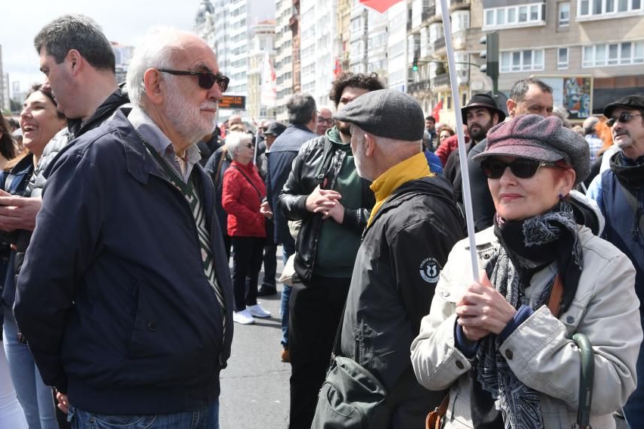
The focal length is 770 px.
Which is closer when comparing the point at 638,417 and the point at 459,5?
the point at 638,417

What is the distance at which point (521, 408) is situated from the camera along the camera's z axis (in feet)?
7.47

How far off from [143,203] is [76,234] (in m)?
0.23

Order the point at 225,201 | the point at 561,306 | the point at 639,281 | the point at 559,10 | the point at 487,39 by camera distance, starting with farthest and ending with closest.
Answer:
the point at 559,10, the point at 487,39, the point at 225,201, the point at 639,281, the point at 561,306

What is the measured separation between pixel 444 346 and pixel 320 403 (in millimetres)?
893

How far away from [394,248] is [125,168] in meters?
1.13

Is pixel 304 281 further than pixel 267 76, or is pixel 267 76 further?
pixel 267 76

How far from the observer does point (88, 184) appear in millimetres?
2483

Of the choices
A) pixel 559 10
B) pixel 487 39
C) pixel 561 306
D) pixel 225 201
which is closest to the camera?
pixel 561 306

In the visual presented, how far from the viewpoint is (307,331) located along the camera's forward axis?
4715 millimetres

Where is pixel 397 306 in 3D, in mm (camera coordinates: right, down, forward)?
(307, 375, 3113)

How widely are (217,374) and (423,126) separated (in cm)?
152

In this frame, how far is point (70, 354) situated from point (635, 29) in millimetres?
58483

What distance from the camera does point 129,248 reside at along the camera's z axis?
2496mm

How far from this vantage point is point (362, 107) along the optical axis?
11.5 feet

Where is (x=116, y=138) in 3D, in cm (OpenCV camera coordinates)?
(-68, -25, 257)

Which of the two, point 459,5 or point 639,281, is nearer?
point 639,281

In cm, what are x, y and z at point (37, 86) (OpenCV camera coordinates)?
(-155, -70, 425)

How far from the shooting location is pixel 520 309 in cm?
227

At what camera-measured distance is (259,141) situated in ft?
43.4

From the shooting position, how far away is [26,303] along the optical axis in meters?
2.51

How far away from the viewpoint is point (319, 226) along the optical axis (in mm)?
4618

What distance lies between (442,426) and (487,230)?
27.9 inches
